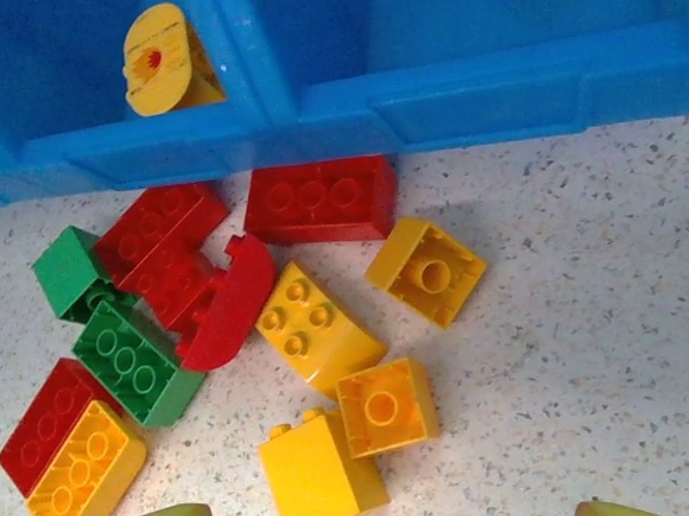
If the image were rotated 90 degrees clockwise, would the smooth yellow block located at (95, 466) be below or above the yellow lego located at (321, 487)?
above
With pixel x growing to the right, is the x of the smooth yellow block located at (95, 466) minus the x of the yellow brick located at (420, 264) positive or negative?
negative
